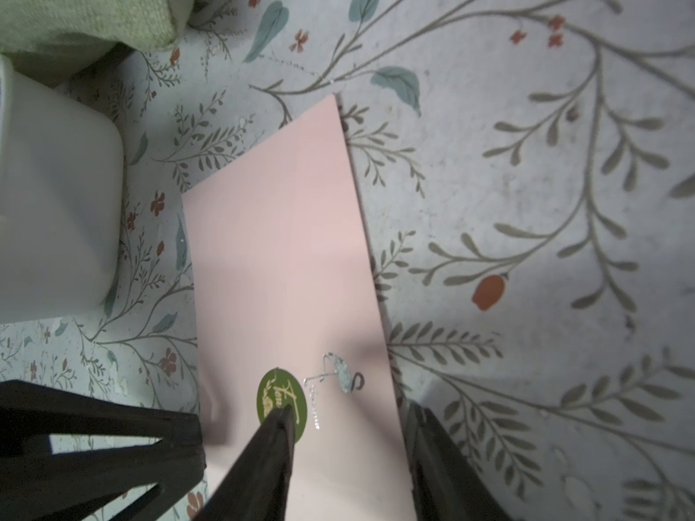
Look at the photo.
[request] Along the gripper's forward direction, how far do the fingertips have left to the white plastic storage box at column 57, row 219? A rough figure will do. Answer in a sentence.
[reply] In the gripper's forward direction, the gap from the tips to the white plastic storage box at column 57, row 219 measures 10 cm.
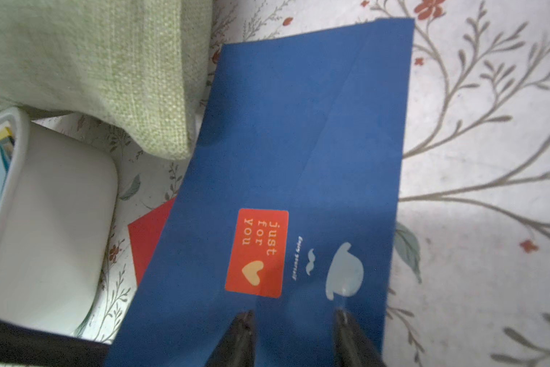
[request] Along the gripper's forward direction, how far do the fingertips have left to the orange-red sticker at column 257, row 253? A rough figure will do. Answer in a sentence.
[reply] In the gripper's forward direction, the gap from the tips to the orange-red sticker at column 257, row 253 measures 3 cm.
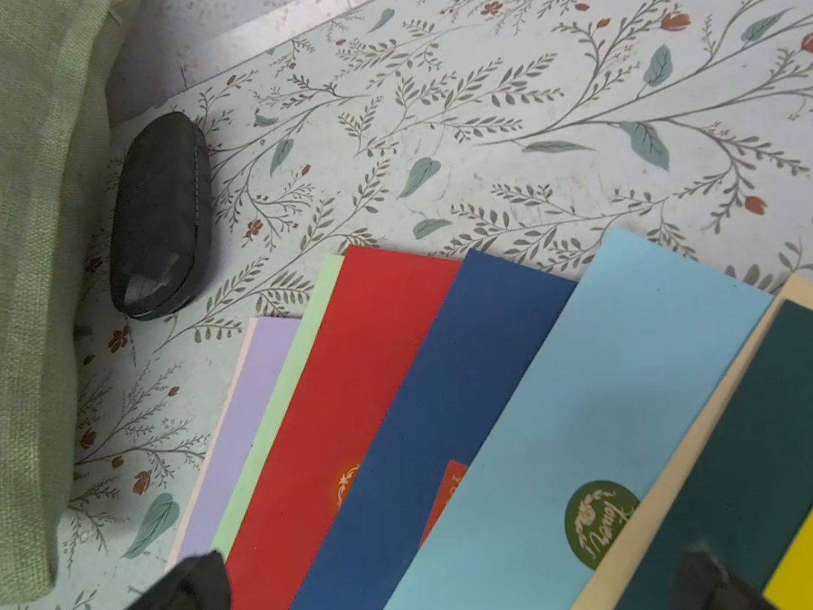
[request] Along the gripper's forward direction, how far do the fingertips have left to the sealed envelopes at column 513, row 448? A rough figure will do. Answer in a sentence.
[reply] In the gripper's forward direction, the gap from the tips to the sealed envelopes at column 513, row 448 measures 10 cm.
